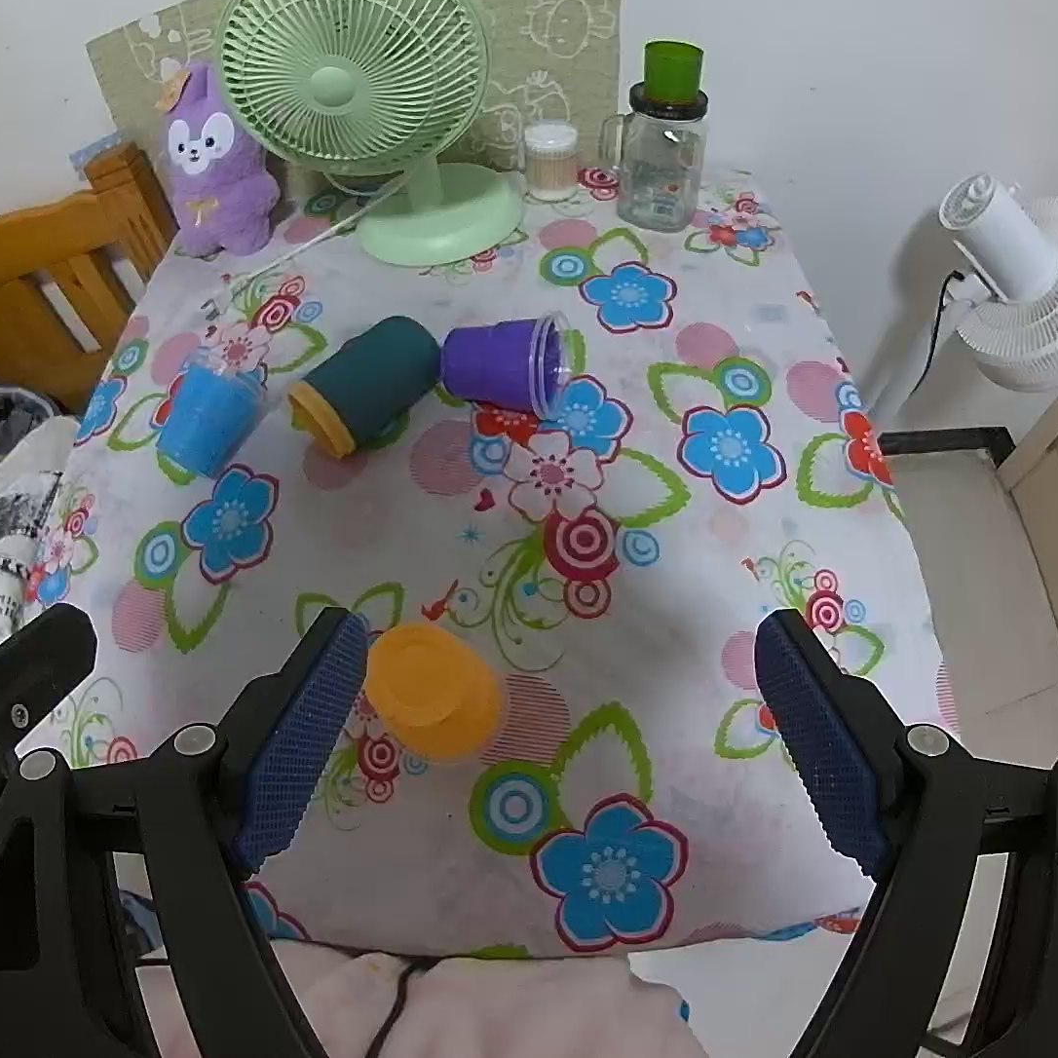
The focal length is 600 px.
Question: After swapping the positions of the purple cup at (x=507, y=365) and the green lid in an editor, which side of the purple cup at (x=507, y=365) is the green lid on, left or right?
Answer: left

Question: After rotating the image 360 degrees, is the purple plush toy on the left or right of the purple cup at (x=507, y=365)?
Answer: left

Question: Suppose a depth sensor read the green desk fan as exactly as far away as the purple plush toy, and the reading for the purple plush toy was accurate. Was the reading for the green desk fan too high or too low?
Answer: too high

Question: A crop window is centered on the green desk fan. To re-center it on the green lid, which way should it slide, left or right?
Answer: right

